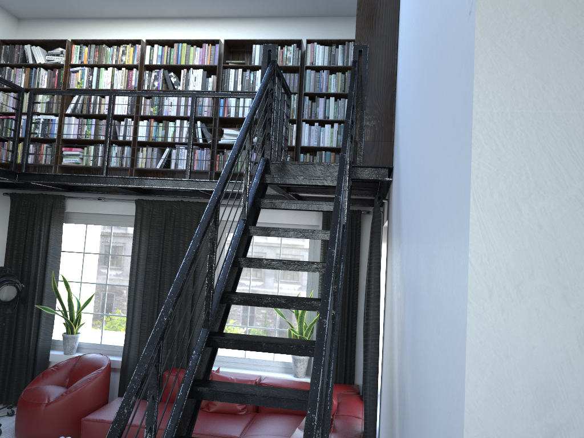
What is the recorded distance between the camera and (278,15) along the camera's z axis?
5.68m

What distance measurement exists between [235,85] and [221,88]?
158 mm

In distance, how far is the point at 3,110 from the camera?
582 centimetres

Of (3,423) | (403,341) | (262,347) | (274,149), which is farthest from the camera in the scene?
(3,423)

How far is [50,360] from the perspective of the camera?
5646 mm

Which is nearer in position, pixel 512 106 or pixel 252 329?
pixel 512 106

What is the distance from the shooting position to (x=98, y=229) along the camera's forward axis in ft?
19.4

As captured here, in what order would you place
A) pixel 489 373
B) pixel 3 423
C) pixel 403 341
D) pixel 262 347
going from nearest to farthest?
pixel 489 373
pixel 403 341
pixel 262 347
pixel 3 423

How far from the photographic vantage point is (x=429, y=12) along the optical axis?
148 cm

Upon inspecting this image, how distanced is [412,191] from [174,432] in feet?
4.12

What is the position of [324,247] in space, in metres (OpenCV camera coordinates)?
(0.34, 0.50, 5.26)

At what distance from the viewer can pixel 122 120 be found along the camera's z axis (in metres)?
5.81

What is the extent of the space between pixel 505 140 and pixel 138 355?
5.35 meters

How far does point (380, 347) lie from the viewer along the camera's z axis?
15.9ft

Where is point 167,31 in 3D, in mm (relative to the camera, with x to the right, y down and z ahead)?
(-1447, -1949, 5895)

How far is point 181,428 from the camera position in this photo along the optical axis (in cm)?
200

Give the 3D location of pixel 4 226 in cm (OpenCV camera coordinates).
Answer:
(-338, 33, 594)

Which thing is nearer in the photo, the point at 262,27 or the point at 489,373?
the point at 489,373

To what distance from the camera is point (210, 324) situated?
7.47 feet

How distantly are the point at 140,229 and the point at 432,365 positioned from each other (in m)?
4.95

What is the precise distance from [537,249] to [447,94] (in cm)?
41

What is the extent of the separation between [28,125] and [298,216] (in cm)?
286
